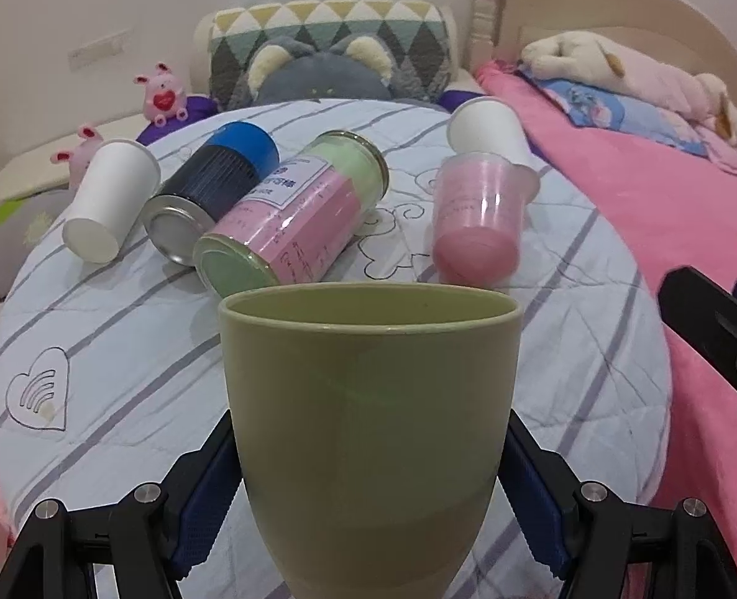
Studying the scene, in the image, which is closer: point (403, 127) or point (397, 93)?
point (403, 127)

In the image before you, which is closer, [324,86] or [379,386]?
[379,386]

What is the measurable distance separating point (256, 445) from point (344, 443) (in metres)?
0.024

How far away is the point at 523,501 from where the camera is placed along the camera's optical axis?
0.081m

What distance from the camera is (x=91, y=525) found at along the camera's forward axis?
0.058 m

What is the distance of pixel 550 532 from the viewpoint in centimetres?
6.4

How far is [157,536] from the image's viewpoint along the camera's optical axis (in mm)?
59

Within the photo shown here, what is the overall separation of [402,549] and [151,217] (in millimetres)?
229

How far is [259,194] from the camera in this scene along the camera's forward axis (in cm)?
19.7

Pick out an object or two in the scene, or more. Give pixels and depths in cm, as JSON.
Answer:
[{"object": "blue cap", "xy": [250, 145], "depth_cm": 25.8}, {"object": "pink-and-green jar", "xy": [296, 216], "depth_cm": 19.3}, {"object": "white paper cup", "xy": [488, 132], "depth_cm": 27.5}, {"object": "pale green cup", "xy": [370, 452], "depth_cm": 7.1}, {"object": "pink translucent cup", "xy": [479, 222], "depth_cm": 20.2}, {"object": "round quilted table", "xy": [115, 353], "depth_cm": 19.6}]

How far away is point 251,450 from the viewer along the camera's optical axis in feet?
0.271

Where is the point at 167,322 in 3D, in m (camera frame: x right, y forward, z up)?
(-0.124, 0.214, -0.013)

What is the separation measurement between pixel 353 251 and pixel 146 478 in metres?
0.187

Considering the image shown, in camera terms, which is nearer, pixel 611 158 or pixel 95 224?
pixel 95 224

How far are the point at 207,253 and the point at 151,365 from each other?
0.074 meters

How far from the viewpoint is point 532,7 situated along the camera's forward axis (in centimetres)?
86.2

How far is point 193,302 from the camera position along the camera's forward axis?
0.225 metres

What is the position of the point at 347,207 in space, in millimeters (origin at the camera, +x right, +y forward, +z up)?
(-12, 223, 55)
